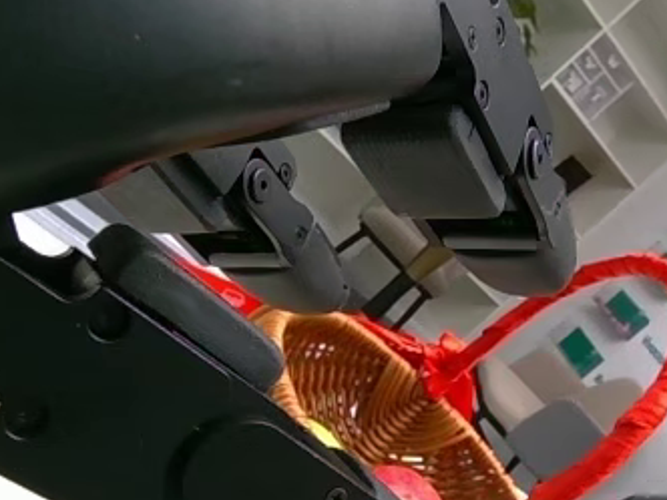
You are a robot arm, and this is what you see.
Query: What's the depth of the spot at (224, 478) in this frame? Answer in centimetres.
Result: 9.9cm.
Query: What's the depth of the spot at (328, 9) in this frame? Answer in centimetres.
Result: 8.3cm.
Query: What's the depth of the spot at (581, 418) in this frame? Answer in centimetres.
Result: 269.8cm.
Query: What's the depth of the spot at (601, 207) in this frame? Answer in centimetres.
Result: 407.0cm.
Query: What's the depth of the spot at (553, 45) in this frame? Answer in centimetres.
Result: 384.9cm.
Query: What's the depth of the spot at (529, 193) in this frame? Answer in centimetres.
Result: 14.4cm.
